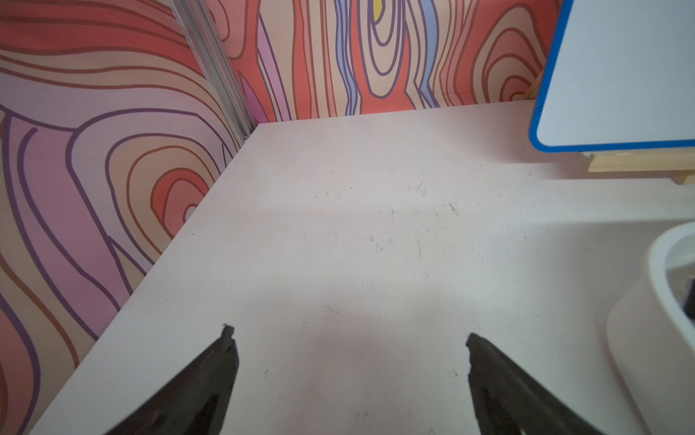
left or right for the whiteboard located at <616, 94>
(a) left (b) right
b
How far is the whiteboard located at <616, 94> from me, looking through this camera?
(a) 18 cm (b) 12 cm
a
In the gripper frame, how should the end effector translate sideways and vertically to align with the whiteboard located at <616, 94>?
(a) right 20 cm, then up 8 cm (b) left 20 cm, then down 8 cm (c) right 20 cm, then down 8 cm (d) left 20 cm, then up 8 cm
a
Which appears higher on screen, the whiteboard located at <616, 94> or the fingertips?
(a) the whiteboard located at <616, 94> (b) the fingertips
a
